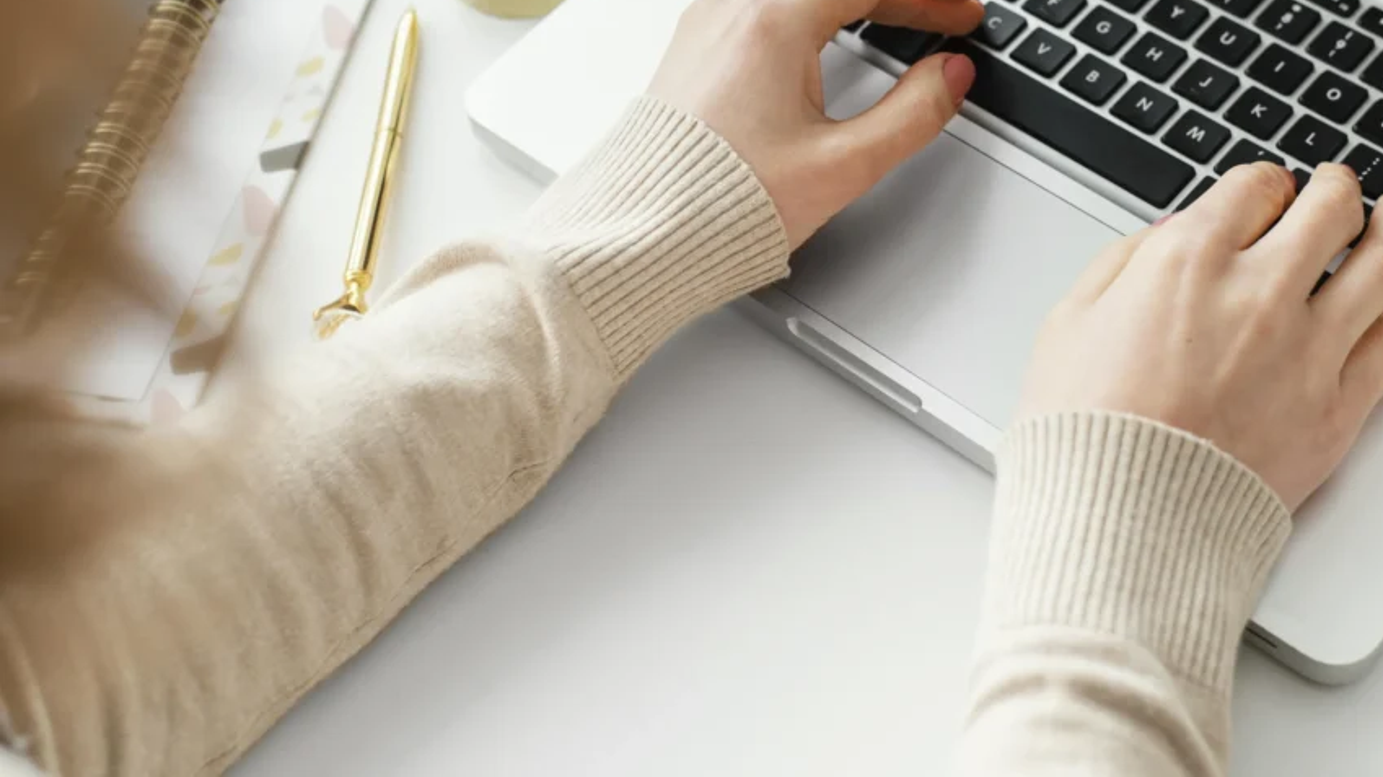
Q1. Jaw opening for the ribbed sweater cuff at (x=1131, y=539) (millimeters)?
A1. About 77 millimeters

